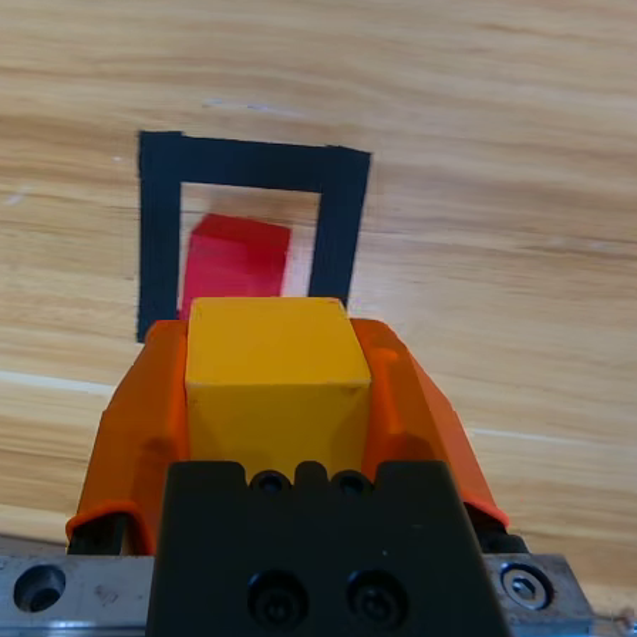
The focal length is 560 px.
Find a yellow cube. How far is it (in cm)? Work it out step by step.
Location: (277, 378)
Edges: (186, 388), (368, 388)
Size in pixels = 368 - 186 = 182 px
Real size ≈ 3.9 cm
Distance = focal length * real size / size in pixels = 560 * 3.9 / 182 = 12.0 cm
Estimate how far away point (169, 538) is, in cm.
7.2
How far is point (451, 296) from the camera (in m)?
0.259
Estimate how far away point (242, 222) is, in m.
0.255
